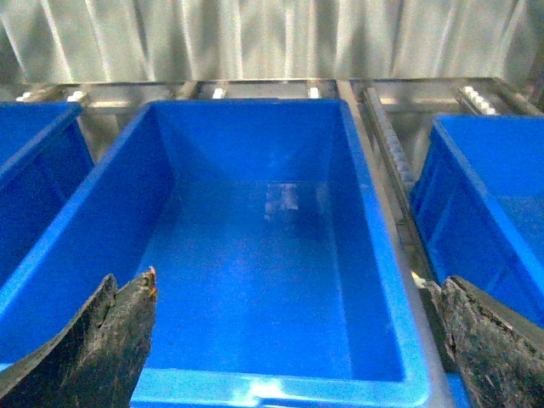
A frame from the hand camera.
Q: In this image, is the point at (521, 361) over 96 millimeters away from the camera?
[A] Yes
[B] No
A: B
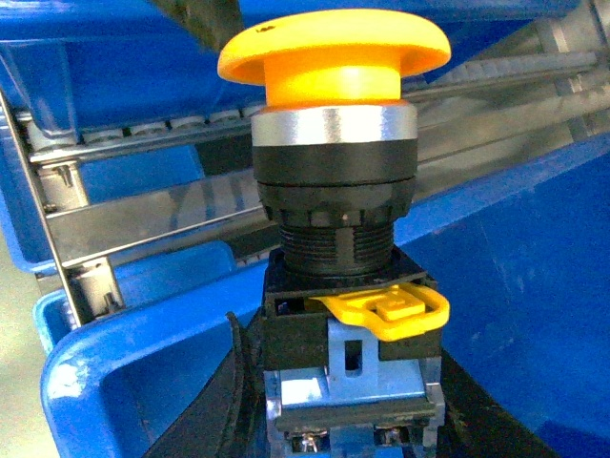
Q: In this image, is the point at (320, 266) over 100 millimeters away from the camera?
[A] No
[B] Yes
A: A
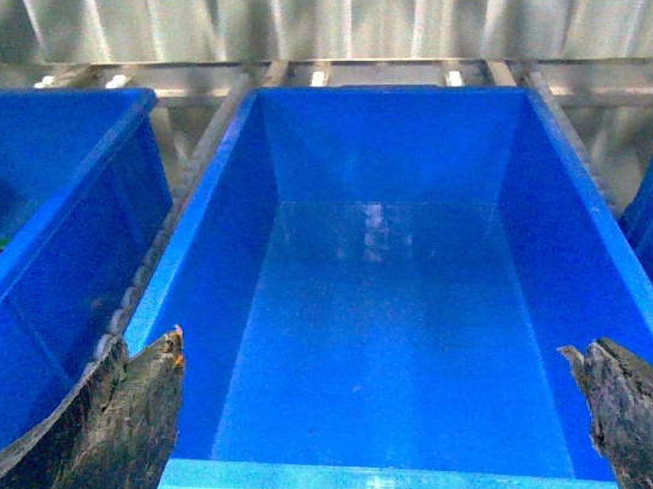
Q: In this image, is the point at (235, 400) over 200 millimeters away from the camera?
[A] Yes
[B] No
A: A
